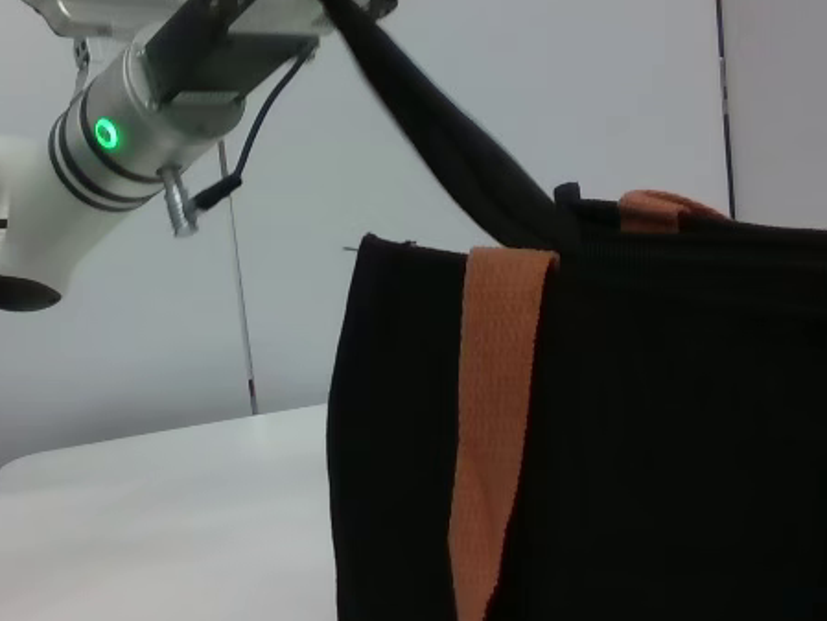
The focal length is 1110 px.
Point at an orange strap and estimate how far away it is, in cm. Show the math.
Pixel: (505, 279)
Endpoints: (455, 597), (513, 248)
Size in pixels = √((513 − 455)² + (597 − 248)²) = 354 px
Physical size ≈ 9.8 cm
Depth = focal length × physical size ÷ size in pixels = 1110 × 9.8 ÷ 354 = 30.7 cm
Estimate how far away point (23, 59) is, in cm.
79.8
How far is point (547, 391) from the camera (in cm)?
29.7
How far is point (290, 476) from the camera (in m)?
0.701
